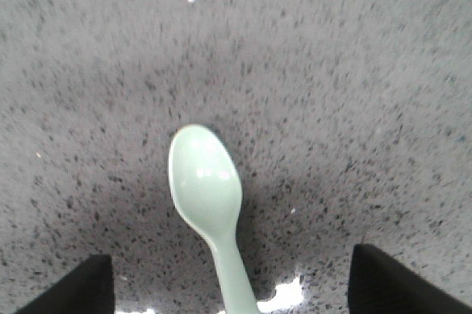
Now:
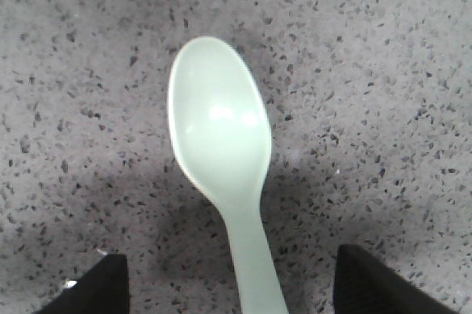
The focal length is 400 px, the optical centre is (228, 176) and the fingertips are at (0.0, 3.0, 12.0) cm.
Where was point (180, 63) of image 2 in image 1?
[176, 142]
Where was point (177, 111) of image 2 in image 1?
[174, 174]
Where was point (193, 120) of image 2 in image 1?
[185, 178]
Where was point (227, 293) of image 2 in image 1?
[216, 306]
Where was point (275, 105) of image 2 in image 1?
[244, 166]
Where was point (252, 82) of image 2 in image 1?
[225, 152]
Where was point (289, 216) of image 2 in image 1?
[259, 245]
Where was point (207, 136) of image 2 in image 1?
[196, 189]
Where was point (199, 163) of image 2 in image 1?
[191, 209]
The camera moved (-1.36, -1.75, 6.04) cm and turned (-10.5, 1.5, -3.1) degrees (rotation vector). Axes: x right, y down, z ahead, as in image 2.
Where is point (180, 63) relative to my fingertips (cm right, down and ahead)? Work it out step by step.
Same point in image 1: (176, 142)
Lens distortion: small, but the point shifts too little to triangulate reliably
Depth ≈ 13.6 cm
Right of the camera = (x − centre x) × depth ÷ focal length = (180 − 228) × 13.6 ÷ 400 = -1.6 cm
Down from the camera = (y − centre y) × depth ÷ focal length = (63 − 176) × 13.6 ÷ 400 = -3.8 cm
From the fingertips = (right, down, depth) − fingertips = (-1.6, -3.8, 13.6) − (0.0, 3.0, 12.0) = (-1.6, -6.8, 1.6) cm
Between the fingers? no
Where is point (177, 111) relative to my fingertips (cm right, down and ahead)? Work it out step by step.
Same point in image 1: (174, 174)
Lens distortion: small
Without the rotation = (174, 174) rotated by (10.5, -1.5, 3.1) degrees = (164, 96)
Shift in y = 96 − 111 = -15 px
Pixels from centre = 96 − 176 = -80 px
Depth = (focal length × move down − pixels from centre × move ahead) ÷ shift = (400 × (-1.75) − (-80) × 6.04) ÷ (-15) = (-700 − (-483.2)) ÷ (-15) = -216.8 ÷ (-15) = 14.5 cm
Right of the camera = (x − centre x) × depth ÷ focal length = (177 − 228) × 14.5 ÷ 400 = -1.8 cm
Down from the camera = (y − centre y) × depth ÷ focal length = (111 − 176) × 14.5 ÷ 400 = -2.4 cm
From the fingertips = (right, down, depth) − fingertips = (-1.8, -2.4, 14.5) − (0.0, 3.0, 12.0) = (-1.8, -5.4, 2.5) cm
Between the fingers? no
